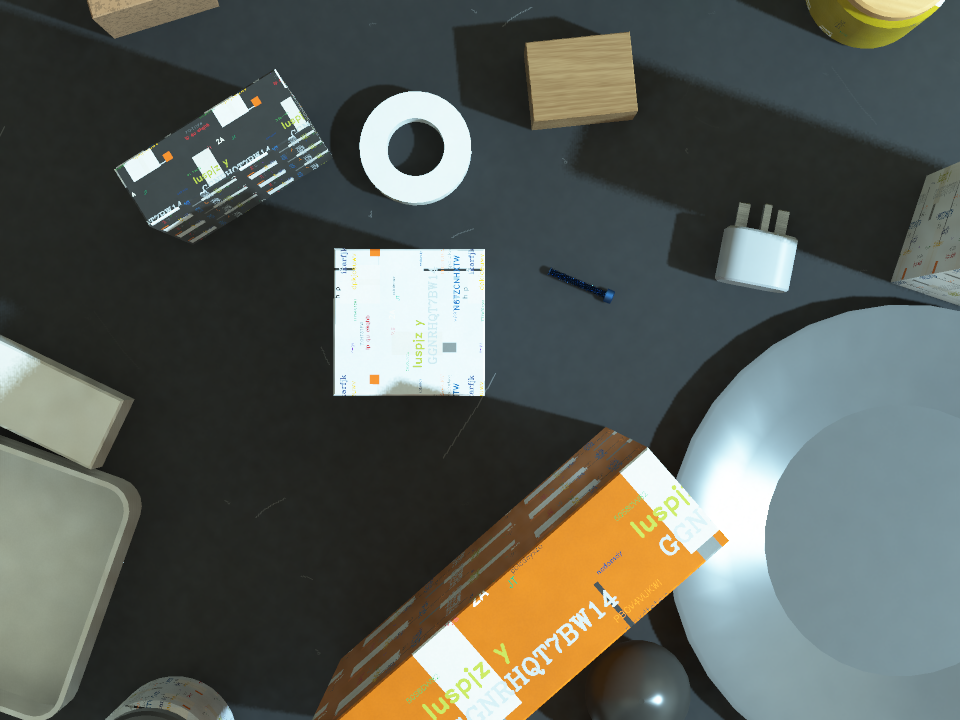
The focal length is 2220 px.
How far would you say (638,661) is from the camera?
3.916ft

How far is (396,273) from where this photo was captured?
3.416 feet

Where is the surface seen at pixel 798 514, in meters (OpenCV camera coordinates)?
(0.177, 0.086, 1.239)

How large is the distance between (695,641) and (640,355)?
0.161m

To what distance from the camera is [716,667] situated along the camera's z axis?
122.3cm

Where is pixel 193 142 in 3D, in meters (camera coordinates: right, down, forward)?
(-0.139, -0.105, 1.078)

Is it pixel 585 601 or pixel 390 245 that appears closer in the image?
pixel 585 601

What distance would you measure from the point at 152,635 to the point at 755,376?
0.365 m

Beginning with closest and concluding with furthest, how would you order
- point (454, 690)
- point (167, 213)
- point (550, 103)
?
point (454, 690) → point (167, 213) → point (550, 103)

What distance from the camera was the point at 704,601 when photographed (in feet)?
4.023

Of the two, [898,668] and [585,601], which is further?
[898,668]

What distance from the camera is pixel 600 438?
1.194 m

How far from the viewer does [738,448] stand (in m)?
1.230

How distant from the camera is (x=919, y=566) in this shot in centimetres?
123.9

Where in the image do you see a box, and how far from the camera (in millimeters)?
(409, 322), 1041 millimeters

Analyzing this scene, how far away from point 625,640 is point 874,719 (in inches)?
5.67

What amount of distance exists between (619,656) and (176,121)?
15.15 inches

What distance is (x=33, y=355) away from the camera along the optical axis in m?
1.213
